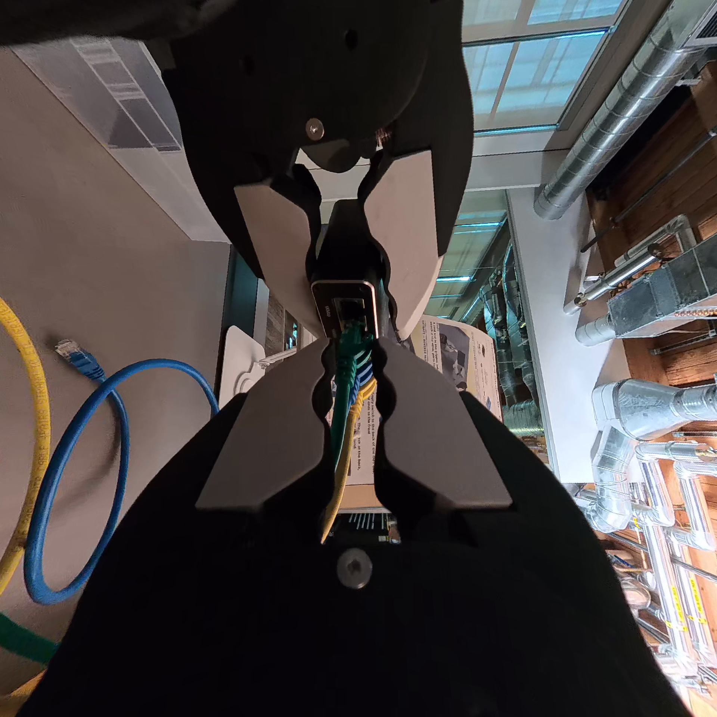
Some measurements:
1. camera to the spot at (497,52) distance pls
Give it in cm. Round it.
239 centimeters.
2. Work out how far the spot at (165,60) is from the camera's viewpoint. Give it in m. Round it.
0.10 meters.
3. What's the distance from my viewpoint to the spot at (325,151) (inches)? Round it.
5 inches.
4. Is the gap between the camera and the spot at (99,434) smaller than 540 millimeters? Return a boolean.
True
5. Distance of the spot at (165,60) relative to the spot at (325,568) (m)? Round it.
0.16 meters.
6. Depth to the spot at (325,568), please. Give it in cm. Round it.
5 centimeters.
